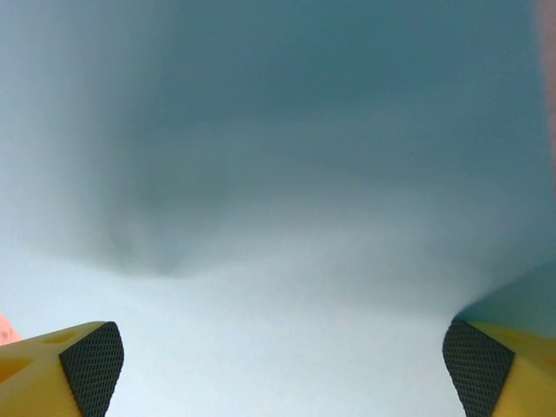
Of the two, the point at (505,62) and the point at (148,301), the farther is the point at (148,301).
Measured from the camera, the farther of the point at (481,45) and the point at (196,255) is the point at (196,255).
The distance from the camera to the point at (345,57) is 2.8 in.
The distance between the lens and the point at (161,307) is 4.6 in.
The distance from the camera to the point at (493,151) is 2.8 in.
The actual distance between the point at (505,62) and the point at (161,307) is close to 4.6 in.
The point at (196,255) lies at a distance from the point at (148,301) of about 1.2 in.
